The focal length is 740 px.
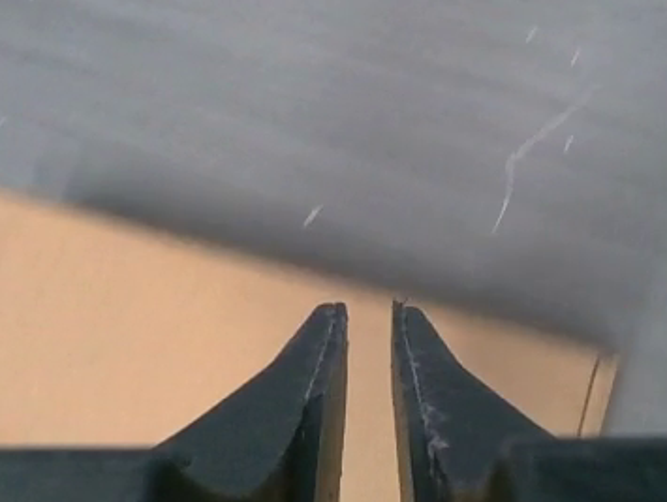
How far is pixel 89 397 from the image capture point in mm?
277

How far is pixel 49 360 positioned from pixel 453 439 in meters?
0.239

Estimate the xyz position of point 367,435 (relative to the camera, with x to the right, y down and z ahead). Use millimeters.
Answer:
(12, 62, 250)

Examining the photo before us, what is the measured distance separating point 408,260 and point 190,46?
149mm

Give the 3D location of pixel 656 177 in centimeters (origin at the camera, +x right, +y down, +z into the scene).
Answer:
(12.3, -2.8, 27.3)

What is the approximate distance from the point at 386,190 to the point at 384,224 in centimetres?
1.4

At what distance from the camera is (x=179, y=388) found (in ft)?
0.871

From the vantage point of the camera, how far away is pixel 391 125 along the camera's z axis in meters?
0.312

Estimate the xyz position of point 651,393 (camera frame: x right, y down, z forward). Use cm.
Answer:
(11.7, 5.2, 26.6)

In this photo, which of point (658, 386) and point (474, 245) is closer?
point (658, 386)

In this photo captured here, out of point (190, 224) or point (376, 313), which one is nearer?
point (376, 313)

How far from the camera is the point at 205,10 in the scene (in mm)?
350

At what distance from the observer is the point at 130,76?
1.185 ft

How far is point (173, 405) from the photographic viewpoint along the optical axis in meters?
0.266

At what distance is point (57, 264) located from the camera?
0.288 meters

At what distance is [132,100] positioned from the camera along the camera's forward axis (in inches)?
14.15

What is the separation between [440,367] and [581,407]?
0.136 meters

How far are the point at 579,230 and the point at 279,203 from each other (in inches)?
5.04

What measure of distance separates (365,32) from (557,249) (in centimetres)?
12.5

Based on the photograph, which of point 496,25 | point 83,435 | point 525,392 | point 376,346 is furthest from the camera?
point 496,25

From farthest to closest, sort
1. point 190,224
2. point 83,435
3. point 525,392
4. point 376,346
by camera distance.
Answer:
point 190,224 > point 83,435 > point 376,346 > point 525,392

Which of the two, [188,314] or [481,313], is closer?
[188,314]

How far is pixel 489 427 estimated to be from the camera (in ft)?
0.273
